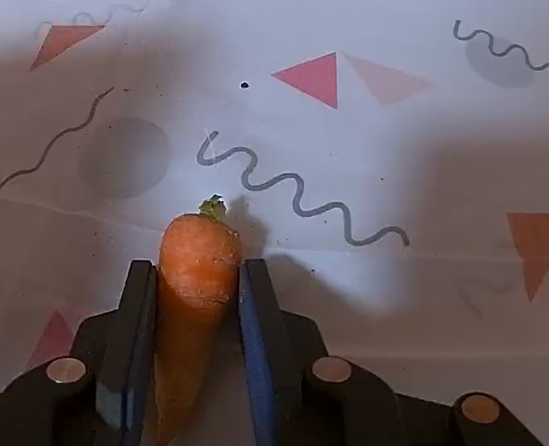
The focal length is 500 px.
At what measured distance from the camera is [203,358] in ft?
0.374

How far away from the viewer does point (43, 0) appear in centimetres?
19.8

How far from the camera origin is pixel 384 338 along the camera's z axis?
123 millimetres

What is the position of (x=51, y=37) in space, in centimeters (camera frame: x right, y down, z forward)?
(-9.3, -7.7, 18.3)

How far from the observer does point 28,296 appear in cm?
12.5

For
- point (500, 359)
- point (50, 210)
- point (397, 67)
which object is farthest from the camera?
point (397, 67)

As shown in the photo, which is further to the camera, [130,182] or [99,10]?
[99,10]

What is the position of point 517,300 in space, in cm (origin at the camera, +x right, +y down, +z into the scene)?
(6.9, 2.4, 12.7)

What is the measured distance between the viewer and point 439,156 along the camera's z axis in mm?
155

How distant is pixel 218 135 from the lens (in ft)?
0.519

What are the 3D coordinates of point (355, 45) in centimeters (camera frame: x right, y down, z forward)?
(3.3, -6.7, 18.3)

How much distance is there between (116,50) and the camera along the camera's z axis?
0.588 feet

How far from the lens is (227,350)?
0.394 ft

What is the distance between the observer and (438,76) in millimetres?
174

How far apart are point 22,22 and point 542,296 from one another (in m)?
0.229

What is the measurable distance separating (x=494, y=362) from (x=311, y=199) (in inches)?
2.78

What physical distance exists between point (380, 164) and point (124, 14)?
0.126 meters

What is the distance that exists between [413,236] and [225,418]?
2.79 inches

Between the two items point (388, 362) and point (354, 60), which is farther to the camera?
point (354, 60)

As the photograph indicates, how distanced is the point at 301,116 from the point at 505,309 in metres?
0.090

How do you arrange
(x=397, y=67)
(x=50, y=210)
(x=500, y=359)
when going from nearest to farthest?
(x=500, y=359) → (x=50, y=210) → (x=397, y=67)

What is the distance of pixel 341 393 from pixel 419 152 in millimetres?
97

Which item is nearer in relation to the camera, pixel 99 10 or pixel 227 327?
pixel 227 327
